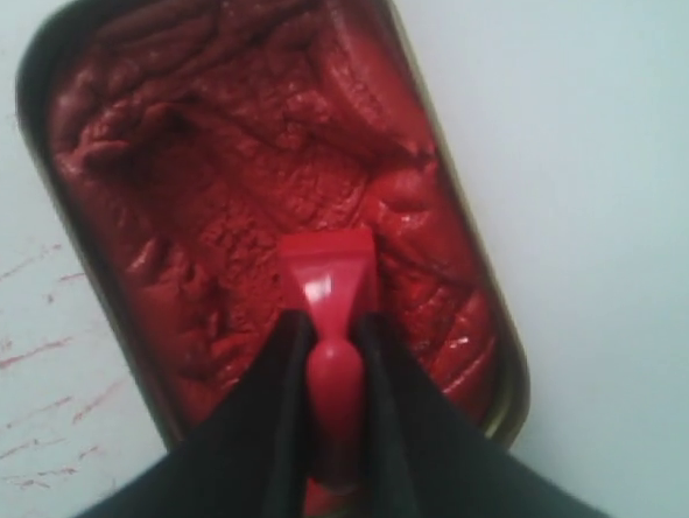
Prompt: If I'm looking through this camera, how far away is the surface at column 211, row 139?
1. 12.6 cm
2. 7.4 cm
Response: 1

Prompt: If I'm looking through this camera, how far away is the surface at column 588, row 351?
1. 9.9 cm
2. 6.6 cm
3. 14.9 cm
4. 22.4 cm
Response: 3

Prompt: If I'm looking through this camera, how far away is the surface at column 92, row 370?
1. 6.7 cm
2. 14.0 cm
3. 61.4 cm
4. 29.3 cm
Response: 2

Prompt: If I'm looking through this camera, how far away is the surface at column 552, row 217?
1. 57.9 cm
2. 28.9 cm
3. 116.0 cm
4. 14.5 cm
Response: 4

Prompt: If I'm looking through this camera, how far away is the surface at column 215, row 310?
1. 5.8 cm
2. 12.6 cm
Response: 2

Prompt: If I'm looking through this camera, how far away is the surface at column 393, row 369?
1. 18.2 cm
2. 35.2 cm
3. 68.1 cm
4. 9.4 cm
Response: 4

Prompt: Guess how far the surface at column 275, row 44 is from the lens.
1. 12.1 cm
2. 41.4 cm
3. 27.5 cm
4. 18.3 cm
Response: 1

